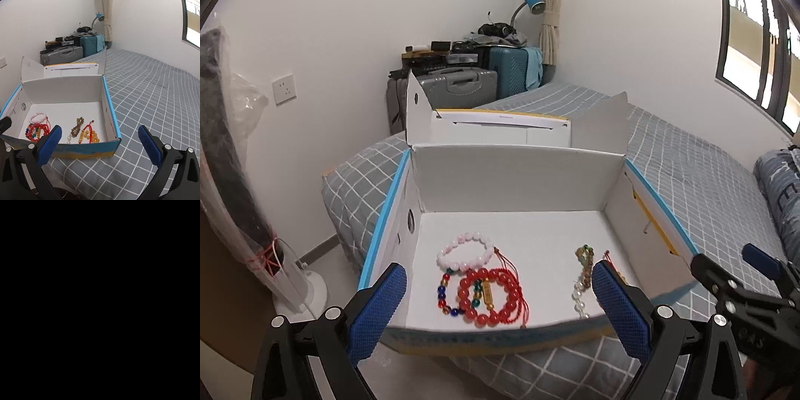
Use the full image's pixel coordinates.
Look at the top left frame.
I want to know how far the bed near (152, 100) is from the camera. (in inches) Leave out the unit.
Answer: 17.0
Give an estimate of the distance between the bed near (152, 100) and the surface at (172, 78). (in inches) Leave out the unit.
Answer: 21.5
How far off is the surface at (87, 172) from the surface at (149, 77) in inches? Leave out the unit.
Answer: 29.3
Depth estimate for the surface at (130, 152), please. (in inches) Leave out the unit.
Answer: 9.0
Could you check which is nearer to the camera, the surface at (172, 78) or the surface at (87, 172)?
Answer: surface at (87, 172)
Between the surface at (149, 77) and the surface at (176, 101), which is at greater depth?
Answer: surface at (149, 77)
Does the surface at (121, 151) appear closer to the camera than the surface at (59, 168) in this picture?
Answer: No
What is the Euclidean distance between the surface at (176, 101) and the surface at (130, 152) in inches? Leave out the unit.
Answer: 18.2
